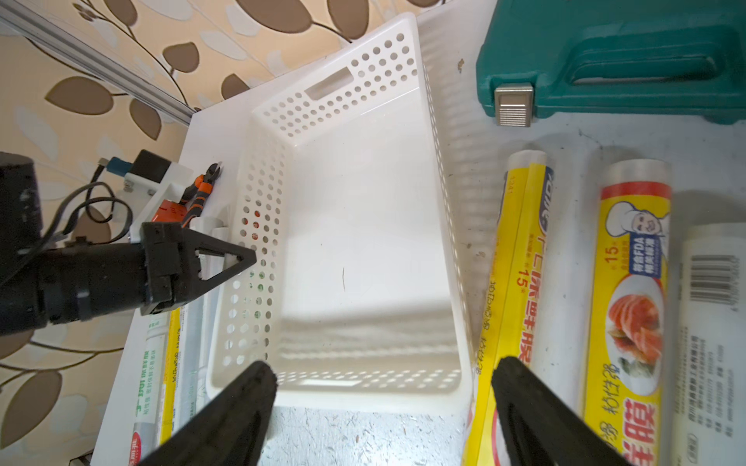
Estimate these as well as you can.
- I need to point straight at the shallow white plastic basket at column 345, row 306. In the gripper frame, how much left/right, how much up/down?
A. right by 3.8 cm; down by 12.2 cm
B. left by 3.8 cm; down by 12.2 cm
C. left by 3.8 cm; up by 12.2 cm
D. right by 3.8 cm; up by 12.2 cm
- B. left by 3.8 cm; down by 12.2 cm
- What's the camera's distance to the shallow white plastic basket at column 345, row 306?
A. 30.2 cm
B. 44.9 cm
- A. 30.2 cm
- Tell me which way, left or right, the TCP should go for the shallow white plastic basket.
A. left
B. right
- A. left
